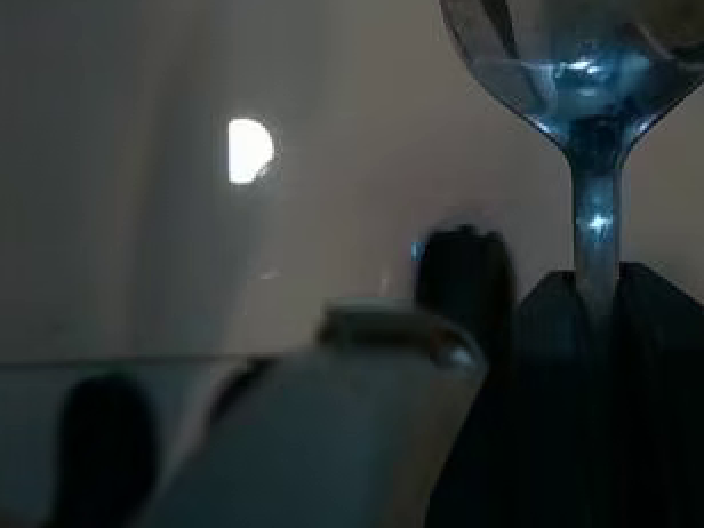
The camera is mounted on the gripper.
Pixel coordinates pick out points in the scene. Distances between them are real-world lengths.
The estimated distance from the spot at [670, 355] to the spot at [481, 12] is 5.6cm.
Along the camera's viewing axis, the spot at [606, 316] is 10.2cm out.
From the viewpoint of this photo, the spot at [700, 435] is 7.2cm away.
